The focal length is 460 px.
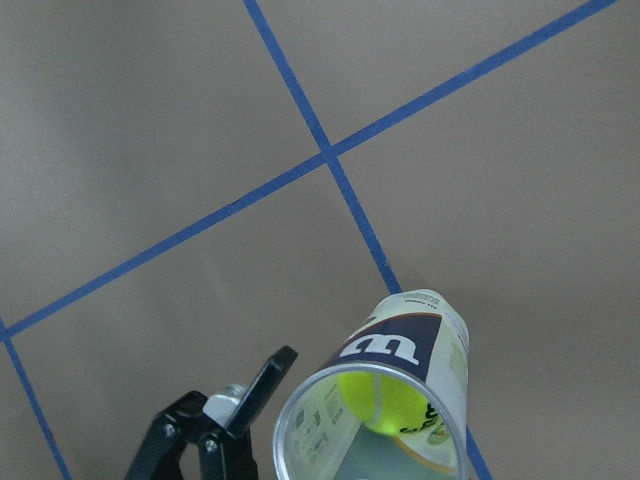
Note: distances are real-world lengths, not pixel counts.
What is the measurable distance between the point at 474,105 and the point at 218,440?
29.7cm

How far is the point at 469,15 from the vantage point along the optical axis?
13.85 inches

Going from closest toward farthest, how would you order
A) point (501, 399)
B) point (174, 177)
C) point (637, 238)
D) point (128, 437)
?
point (637, 238) → point (501, 399) → point (174, 177) → point (128, 437)

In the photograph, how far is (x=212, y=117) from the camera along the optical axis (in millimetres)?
411

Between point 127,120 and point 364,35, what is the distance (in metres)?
0.232

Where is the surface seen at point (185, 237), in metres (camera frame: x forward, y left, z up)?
(0.428, 0.125, 0.001)

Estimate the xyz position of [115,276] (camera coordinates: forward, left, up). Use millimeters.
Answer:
(450, 200, -37)

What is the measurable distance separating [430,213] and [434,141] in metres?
0.057

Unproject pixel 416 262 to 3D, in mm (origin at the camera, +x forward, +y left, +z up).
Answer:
(375, -78, -20)

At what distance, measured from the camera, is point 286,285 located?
0.405 meters

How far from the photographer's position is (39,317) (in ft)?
1.567

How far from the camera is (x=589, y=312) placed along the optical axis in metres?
0.344

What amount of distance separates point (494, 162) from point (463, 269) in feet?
0.283

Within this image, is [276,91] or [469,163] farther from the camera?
[276,91]

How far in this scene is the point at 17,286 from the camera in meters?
0.482

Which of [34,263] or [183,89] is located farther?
[34,263]

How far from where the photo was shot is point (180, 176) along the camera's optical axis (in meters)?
0.424

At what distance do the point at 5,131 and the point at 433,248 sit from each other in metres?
0.441

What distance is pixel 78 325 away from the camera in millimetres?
466

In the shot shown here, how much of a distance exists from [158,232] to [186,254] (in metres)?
0.035

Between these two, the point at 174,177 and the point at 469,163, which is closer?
the point at 469,163

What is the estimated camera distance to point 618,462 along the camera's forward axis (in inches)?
13.59

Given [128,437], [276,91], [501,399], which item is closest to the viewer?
[501,399]
